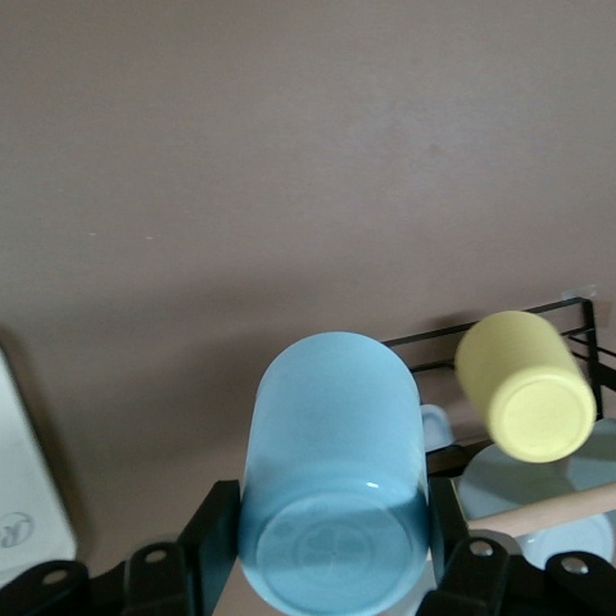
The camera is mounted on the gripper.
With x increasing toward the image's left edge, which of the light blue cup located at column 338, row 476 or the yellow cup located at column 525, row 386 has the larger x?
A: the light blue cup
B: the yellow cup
A: the light blue cup
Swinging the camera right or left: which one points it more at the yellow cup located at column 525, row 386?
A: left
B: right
B: right
